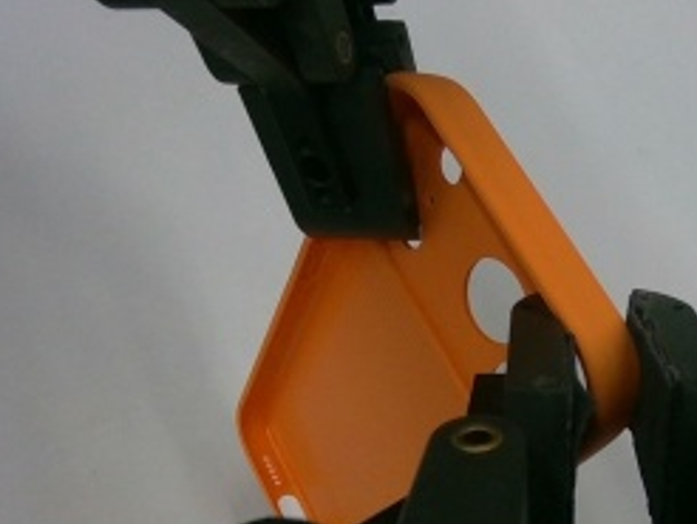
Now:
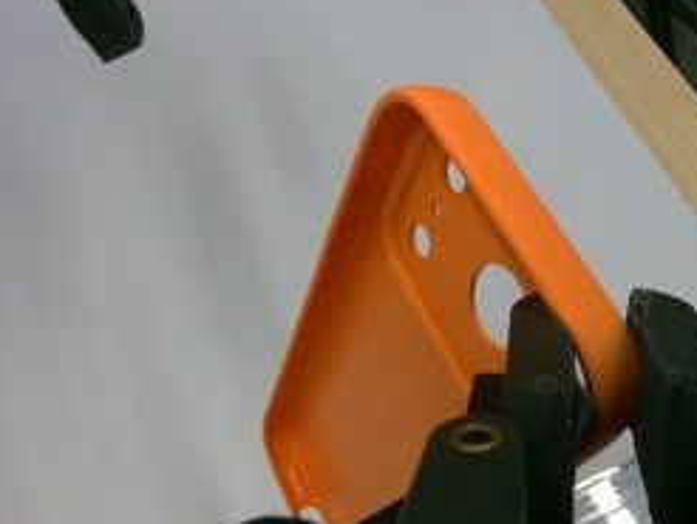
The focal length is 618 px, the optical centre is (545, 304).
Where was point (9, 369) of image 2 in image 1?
[121, 349]
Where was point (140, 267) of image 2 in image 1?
[253, 210]
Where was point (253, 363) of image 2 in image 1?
hidden
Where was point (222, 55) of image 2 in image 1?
out of view
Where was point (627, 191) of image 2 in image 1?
out of view
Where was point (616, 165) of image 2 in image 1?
out of view
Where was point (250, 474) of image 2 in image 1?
hidden
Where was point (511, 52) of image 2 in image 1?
out of view
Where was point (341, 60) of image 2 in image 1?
out of view
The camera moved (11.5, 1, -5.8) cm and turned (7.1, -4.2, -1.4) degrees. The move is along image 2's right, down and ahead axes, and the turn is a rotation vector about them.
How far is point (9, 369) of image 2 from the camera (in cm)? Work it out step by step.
Same point in image 1: (121, 349)
Lens distortion: small
With the camera's turn undone = (121, 349) rotated by (-7.1, 4.2, 1.4) degrees = (177, 414)
Shift in x = 177 - 9 = 168 px
Pixels from centre = 177 - 545 = -368 px
Depth = (focal length * move right - pixels from centre * move ahead) / shift = (618 * 11.5 - (-368) * (-5.8)) / 168 = (7107 - 2134.4) / 168 = 4972.6 / 168 = 29.6 cm
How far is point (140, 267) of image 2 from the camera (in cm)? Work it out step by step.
Same point in image 1: (253, 210)
Lens distortion: small
With the camera's turn undone = (253, 210) rotated by (-7.1, 4.2, 1.4) degrees = (311, 283)
Shift in x = 311 - 140 = 171 px
Pixels from centre = 311 - 545 = -234 px
Depth = (focal length * move right - pixels from centre * move ahead) / shift = (618 * 11.5 - (-234) * (-5.8)) / 171 = (7107 - 1357.2) / 171 = 5749.8 / 171 = 33.6 cm
